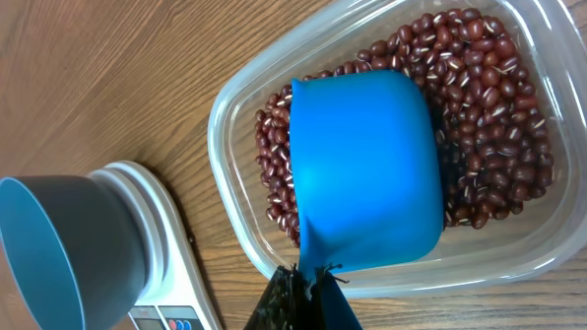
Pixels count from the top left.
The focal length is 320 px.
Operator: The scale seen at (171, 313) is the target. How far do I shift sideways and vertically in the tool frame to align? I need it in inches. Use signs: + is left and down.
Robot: 5.9, 8.1
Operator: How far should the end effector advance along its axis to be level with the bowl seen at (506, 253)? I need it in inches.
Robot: 0.7
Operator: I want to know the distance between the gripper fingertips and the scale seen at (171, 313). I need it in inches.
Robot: 12.0
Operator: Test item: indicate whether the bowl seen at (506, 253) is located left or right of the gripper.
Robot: right
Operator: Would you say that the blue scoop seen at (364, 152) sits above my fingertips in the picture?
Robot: yes
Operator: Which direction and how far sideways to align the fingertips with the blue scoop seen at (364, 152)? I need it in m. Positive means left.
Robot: -0.018
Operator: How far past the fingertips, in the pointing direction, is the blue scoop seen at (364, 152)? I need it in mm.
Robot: 32
